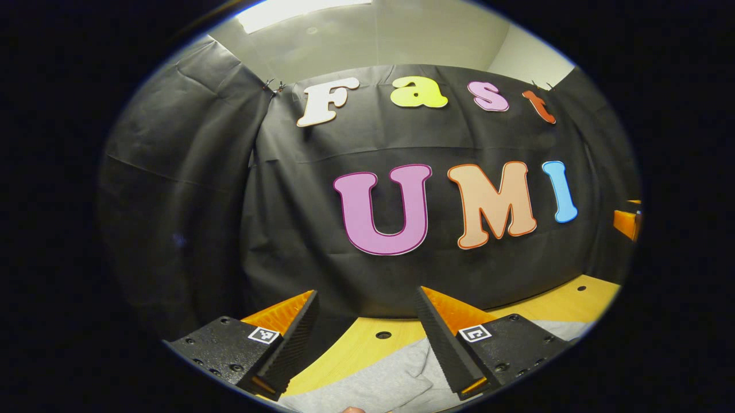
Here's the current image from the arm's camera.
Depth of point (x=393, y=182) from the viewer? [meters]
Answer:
Around 0.573 m.
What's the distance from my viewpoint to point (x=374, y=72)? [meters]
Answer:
It's 0.705 m away.
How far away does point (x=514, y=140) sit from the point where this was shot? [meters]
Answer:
I'd say 0.550 m.
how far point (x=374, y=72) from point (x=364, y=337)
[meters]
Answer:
~1.328 m
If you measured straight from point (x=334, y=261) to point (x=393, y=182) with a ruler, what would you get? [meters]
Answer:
About 0.358 m.
